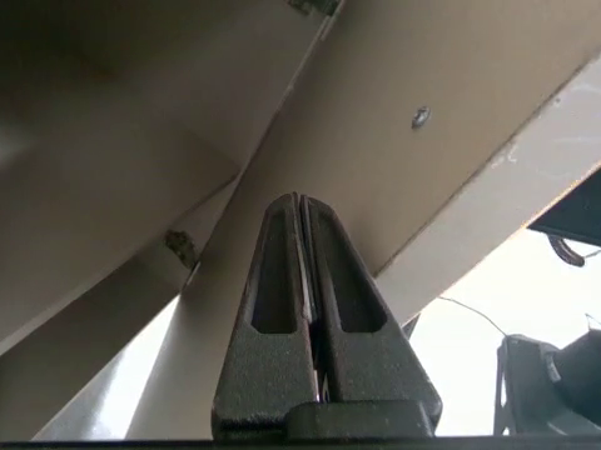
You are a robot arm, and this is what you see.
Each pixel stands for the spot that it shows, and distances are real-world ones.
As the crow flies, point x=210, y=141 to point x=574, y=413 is 19.0 inches.
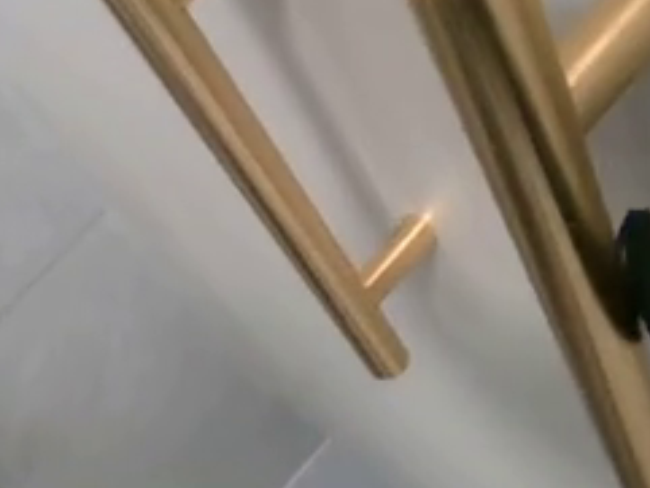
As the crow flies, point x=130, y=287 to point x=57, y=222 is 3.7 inches.
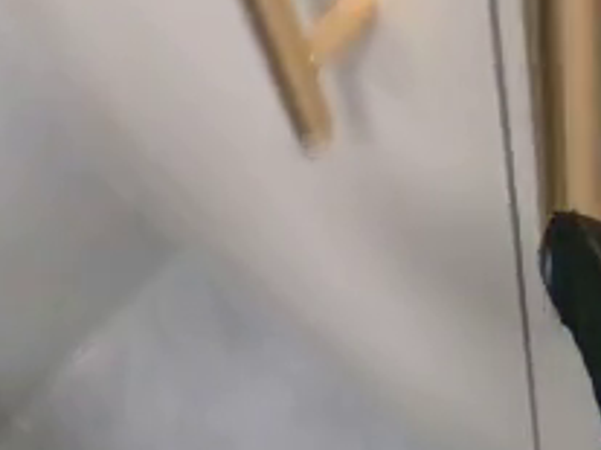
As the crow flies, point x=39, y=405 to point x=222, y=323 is 7.9 inches.
